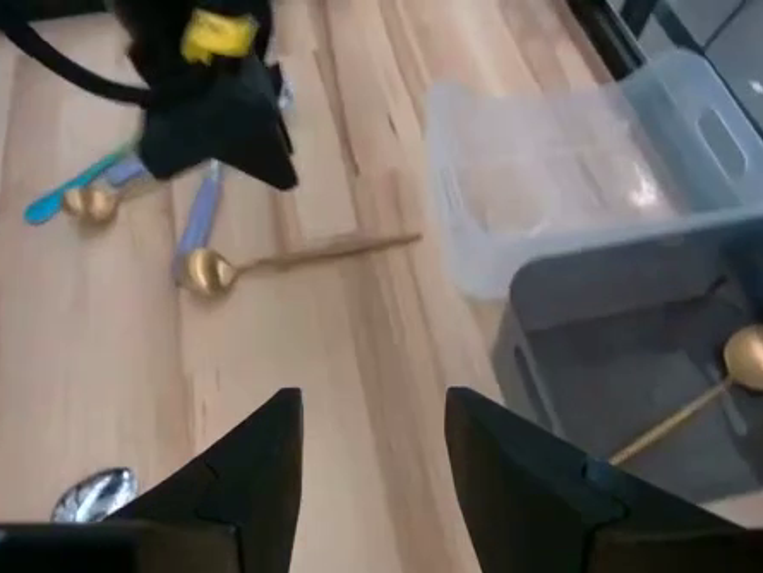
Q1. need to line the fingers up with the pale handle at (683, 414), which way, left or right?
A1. Should be right.

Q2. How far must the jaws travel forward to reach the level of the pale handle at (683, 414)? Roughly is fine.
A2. It's 206 millimetres.

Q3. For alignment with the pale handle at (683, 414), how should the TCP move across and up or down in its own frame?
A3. Move 213 millimetres right and 126 millimetres down.

